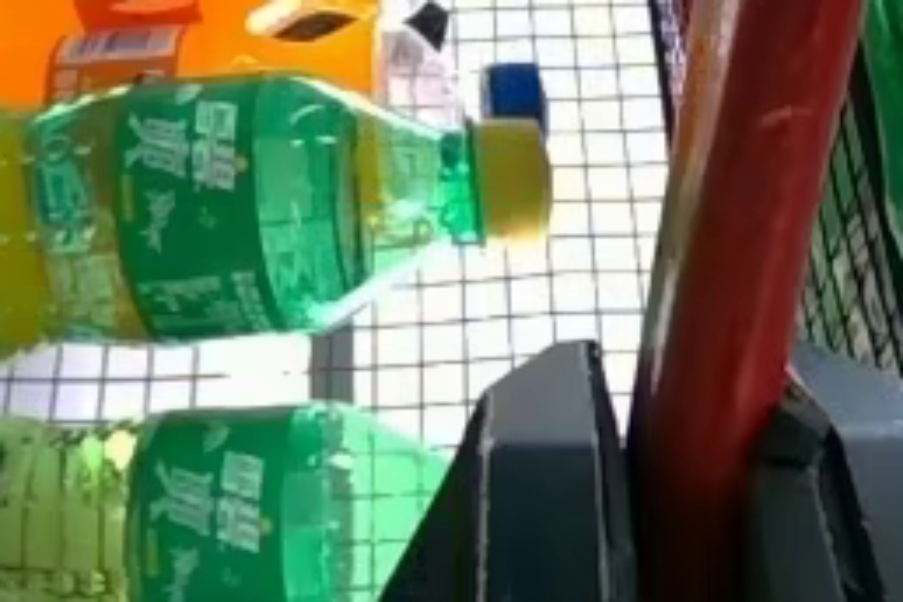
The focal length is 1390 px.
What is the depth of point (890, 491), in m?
0.07
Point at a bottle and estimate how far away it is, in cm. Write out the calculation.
Pixel: (169, 208)
Opposite edges: (170, 83), (193, 341)
Size in the image = √((193 − 170)² + (341 − 83)²) = 259 px
Actual size ≈ 5.8 cm
Distance from the camera = focal length × actual size ÷ size in the image = 1390 × 5.8 ÷ 259 = 31.1 cm
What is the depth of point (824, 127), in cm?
7.2
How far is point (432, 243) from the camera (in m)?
0.33
